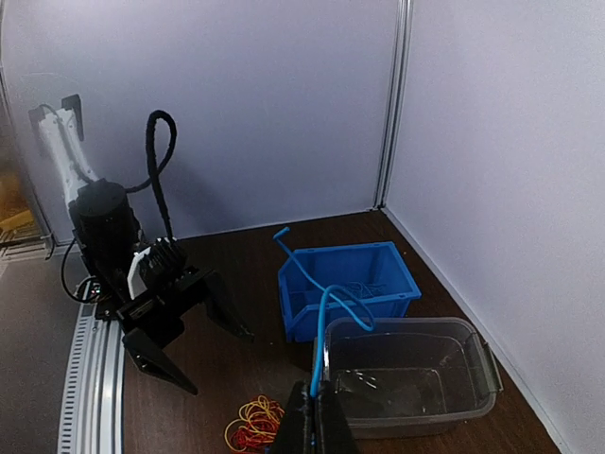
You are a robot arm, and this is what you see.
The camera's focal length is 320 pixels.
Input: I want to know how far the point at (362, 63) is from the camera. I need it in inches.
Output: 29
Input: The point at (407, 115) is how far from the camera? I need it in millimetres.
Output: 798
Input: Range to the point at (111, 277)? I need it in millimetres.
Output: 302
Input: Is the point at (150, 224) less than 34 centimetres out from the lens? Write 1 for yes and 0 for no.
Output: 0
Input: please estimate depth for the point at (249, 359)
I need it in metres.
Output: 0.54
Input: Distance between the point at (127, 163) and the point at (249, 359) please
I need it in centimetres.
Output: 55
